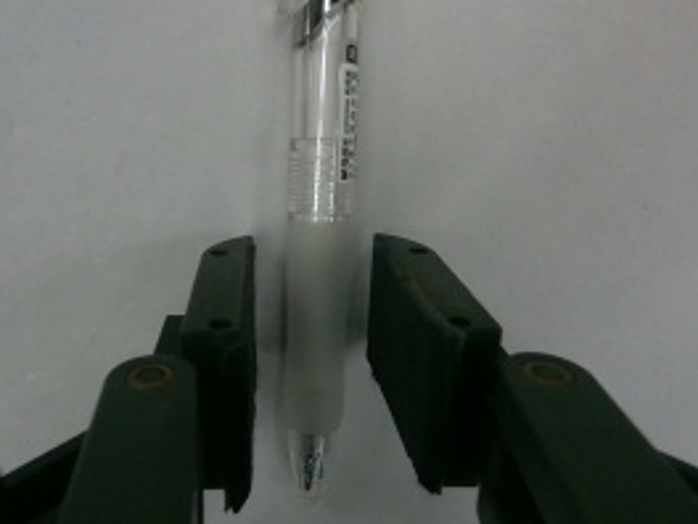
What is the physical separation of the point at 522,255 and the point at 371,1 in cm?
5.6

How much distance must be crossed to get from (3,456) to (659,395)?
0.432 feet

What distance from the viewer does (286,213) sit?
0.11 m

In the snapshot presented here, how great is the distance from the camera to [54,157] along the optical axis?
0.325 feet

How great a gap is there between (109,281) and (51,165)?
24 millimetres

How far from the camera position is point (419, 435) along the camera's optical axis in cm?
7.9

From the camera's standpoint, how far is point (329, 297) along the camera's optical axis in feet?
0.34

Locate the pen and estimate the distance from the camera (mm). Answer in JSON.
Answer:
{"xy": [321, 125], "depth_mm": 99}

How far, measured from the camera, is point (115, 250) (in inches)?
4.07

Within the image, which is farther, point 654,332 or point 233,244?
point 654,332

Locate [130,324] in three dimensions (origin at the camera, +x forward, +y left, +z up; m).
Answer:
(0.106, 0.042, -0.012)

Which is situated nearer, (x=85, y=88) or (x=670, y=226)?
(x=85, y=88)

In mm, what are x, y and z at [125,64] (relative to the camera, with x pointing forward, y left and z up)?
(99, 41, 36)

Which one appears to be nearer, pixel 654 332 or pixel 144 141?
pixel 144 141

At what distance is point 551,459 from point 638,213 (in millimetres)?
77

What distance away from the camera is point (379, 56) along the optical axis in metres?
0.11

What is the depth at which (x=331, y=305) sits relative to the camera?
0.345 ft

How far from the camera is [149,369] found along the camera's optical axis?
6.6 cm
